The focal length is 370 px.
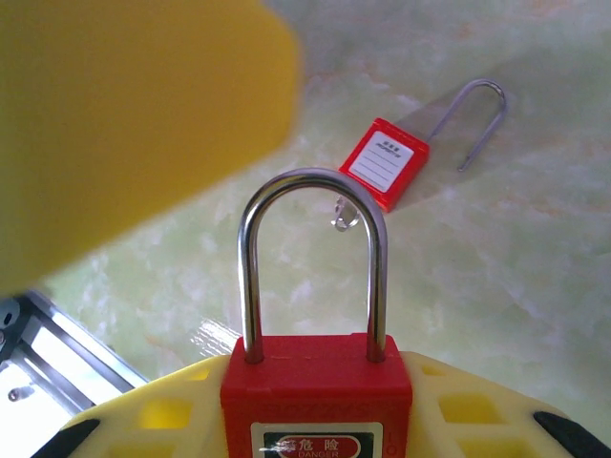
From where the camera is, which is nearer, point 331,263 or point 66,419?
point 331,263

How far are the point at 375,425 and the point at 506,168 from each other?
198 mm

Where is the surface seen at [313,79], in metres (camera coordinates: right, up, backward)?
(0.004, 0.109, -0.270)

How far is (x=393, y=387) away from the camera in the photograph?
7.1 cm

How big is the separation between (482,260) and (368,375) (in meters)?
0.17

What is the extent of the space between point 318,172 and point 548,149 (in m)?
0.20

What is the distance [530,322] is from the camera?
0.20m

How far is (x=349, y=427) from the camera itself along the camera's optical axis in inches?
2.81

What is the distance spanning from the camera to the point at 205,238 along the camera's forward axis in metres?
0.28

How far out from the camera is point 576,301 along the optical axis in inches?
7.87

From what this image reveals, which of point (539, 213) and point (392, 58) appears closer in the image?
point (539, 213)

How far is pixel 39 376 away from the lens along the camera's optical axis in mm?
301

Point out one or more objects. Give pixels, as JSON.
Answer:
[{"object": "small key ring", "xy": [346, 216]}]

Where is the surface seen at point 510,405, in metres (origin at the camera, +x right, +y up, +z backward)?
(0.036, -0.031, -0.065)

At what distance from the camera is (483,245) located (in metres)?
0.22

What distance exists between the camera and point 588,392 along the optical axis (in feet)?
0.63

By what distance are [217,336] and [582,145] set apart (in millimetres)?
258

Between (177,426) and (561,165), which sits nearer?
(177,426)
